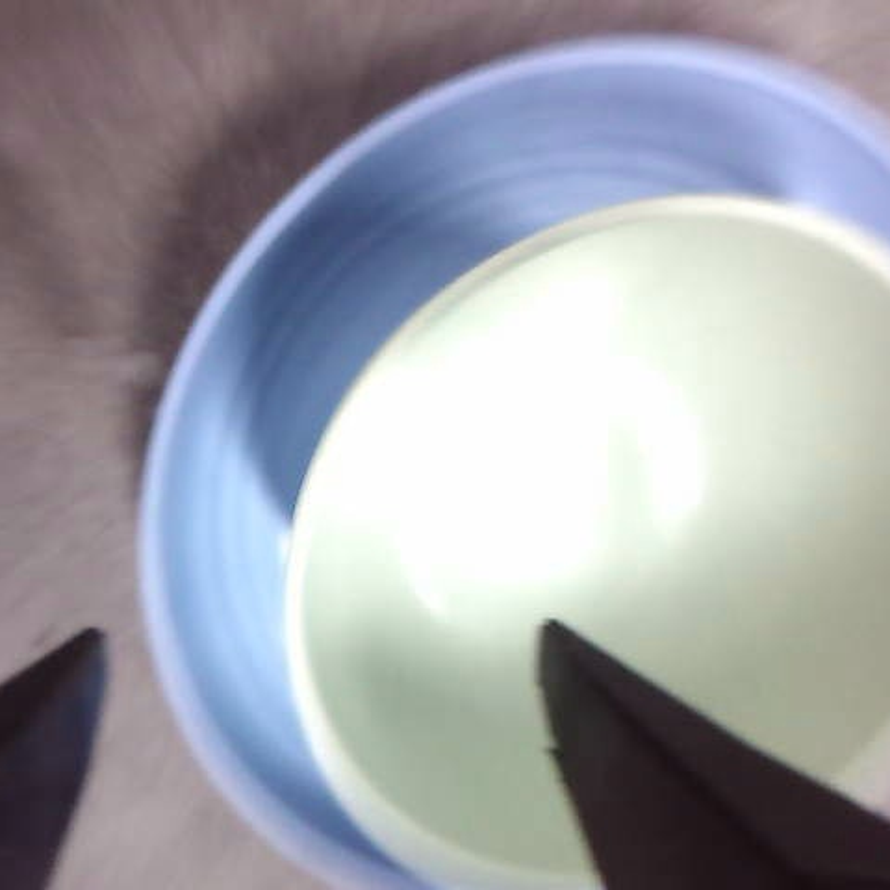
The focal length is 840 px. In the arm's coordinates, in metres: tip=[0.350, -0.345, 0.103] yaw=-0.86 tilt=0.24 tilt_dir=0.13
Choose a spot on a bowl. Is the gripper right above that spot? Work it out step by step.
Bowl: at (610, 538)
Spot straight below the gripper: (310, 587)
Offset right in the image ≈ 0.079 m
Offset up in the image ≈ -0.006 m (measured in the arm's xy plane; from this camera angle, the point appears above the landing spot)
Image right, in the arm's axes = (cos(yaw), sin(yaw)) = (cos(-0.86), sin(-0.86)) = (0.652, -0.758)
Image up, in the arm's axes = (-sin(yaw), cos(yaw)) = (0.758, 0.652)
Move = offset right × image right + offset up × image up = 0.079 × (0.652, -0.758) + (-0.006) × (0.758, 0.652) = (0.047, -0.064) m
Target = tip + move = (0.350, -0.345) + (0.047, -0.064) = (0.397, -0.409) m
Length of the move = √(0.047² + (-0.064)²) = 0.079 m
Lined up (within 0.02 m)? 0.079 ≥ 0.02, so no
